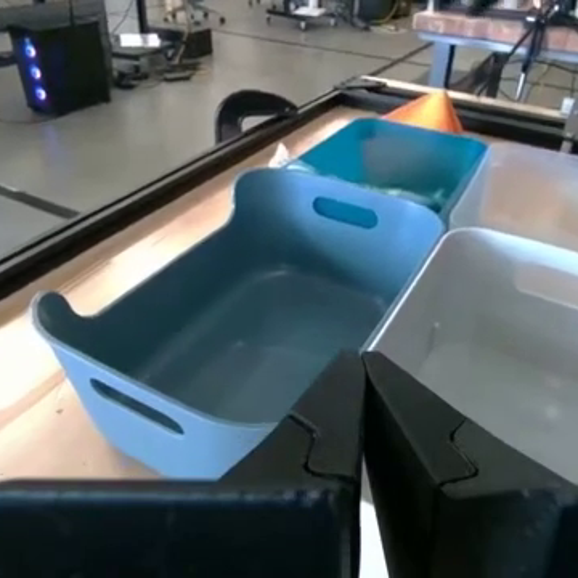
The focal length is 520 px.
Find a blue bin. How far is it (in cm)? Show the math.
Position in the image: (191, 363)
Edge pixels: (88, 410), (424, 209)
Span in the image = √((424 - 88)² + (410 - 209)²) = 392 px
Real span ≈ 21.7 cm
Depth = focal length · real span / span in the image = 520 · 21.7 / 392 = 28.8 cm
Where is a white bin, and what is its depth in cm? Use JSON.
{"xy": [556, 339], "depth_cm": 30.1}
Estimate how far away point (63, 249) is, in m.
0.394
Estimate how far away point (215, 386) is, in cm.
29.8
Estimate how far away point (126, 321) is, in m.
0.282
